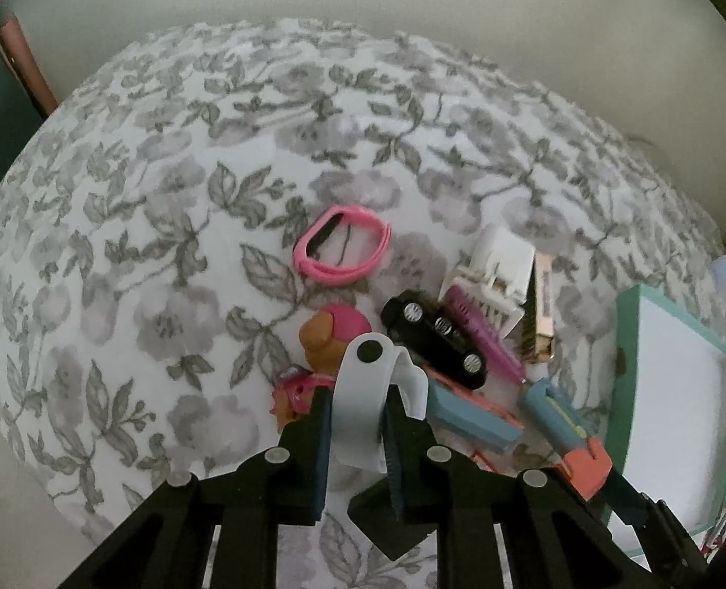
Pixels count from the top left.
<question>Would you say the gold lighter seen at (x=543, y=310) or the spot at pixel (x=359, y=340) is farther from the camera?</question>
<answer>gold lighter seen at (x=543, y=310)</answer>
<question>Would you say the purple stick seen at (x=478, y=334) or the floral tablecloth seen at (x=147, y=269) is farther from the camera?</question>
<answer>floral tablecloth</answer>
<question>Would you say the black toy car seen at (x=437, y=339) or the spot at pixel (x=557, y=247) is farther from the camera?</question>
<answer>spot at pixel (x=557, y=247)</answer>
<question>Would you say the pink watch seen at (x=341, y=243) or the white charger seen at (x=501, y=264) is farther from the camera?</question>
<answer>pink watch</answer>
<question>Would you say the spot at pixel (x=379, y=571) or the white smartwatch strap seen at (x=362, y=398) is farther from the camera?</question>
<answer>spot at pixel (x=379, y=571)</answer>
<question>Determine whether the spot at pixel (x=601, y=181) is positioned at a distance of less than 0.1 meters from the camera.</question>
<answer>No.</answer>
